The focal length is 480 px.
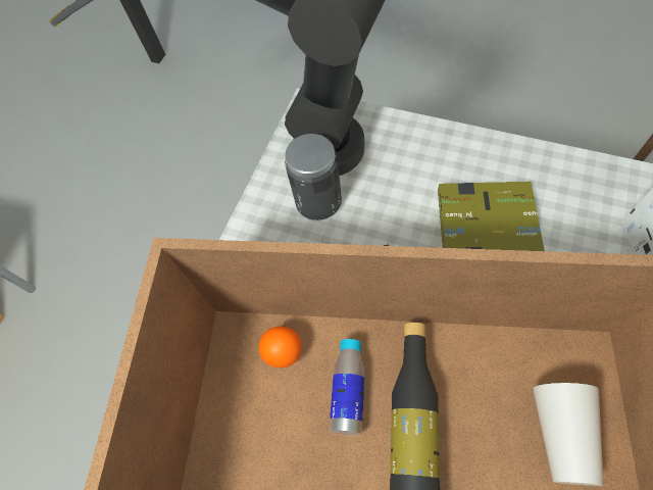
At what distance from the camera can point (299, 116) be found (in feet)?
2.42

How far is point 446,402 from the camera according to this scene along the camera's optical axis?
0.66m

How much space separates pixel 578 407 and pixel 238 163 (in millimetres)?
1530

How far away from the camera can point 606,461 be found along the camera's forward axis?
60.7 centimetres

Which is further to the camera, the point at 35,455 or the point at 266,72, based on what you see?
the point at 266,72

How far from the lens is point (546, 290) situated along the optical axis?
0.57 m

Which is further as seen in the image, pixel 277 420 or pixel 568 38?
pixel 568 38

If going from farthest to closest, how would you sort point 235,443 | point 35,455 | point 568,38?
1. point 568,38
2. point 35,455
3. point 235,443

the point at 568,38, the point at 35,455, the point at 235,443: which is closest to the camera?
the point at 235,443

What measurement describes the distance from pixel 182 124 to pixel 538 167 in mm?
1551

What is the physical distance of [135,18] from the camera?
195.6 centimetres

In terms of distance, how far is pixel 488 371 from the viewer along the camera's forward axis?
67.0 centimetres

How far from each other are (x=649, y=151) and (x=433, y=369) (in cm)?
121.2

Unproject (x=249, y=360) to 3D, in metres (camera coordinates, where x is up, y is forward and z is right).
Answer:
(-0.169, 0.706, -0.113)

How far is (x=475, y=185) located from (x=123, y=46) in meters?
2.04

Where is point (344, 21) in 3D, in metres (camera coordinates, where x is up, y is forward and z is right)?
(0.256, 0.553, 0.020)

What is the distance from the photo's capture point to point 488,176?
81.9 cm

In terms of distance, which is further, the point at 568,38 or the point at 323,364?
the point at 568,38

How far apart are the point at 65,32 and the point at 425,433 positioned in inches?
100.04

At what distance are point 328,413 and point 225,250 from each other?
0.28 m

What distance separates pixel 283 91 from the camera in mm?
2020

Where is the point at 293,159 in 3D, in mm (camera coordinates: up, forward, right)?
(124, 701, -48)

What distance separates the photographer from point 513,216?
0.76 m
